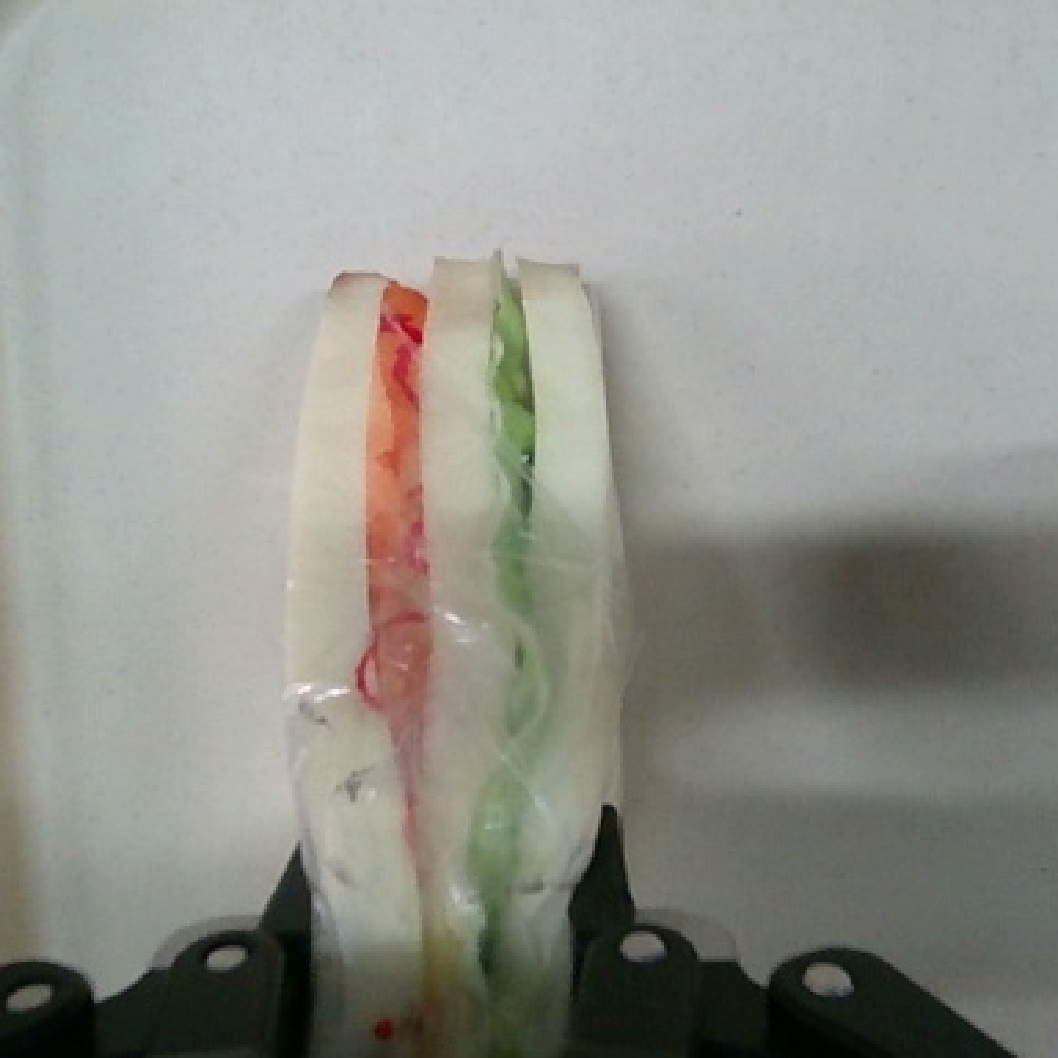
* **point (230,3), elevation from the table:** 0 cm
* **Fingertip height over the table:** 5 cm
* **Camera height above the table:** 21 cm
